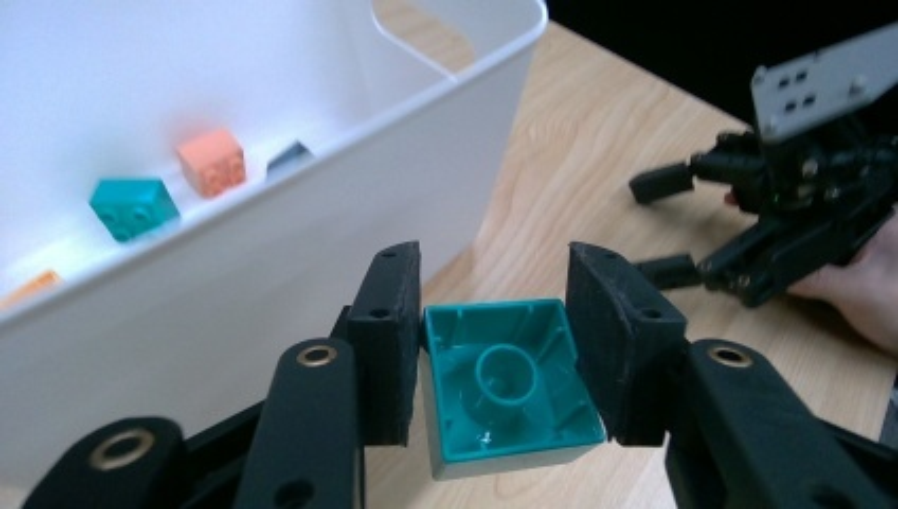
To fit around the orange block seen at x=210, y=153, the fingers should spread 0.035 m.
The z-distance from the camera to the small teal brick seen at x=132, y=204 is 0.243 m.
